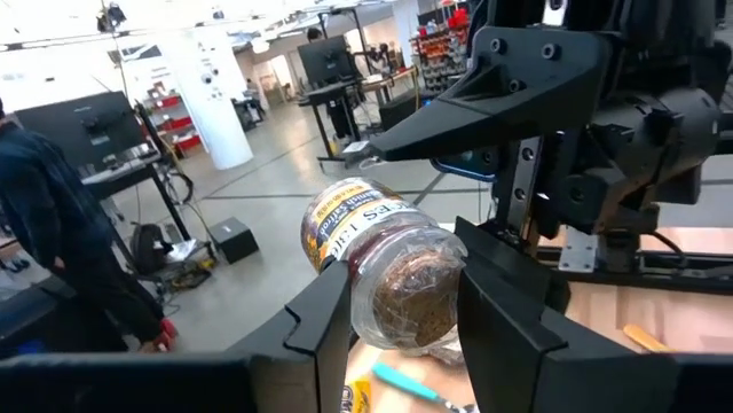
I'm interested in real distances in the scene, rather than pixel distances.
From pixel [143, 31] to pixel [686, 257] it is 5.5 metres.
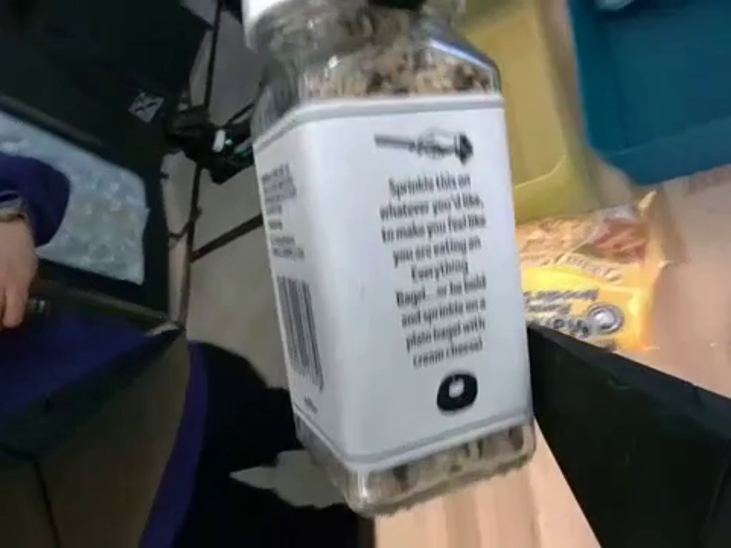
From pixel [128, 187] to pixel [145, 233] it is 0.3 metres.
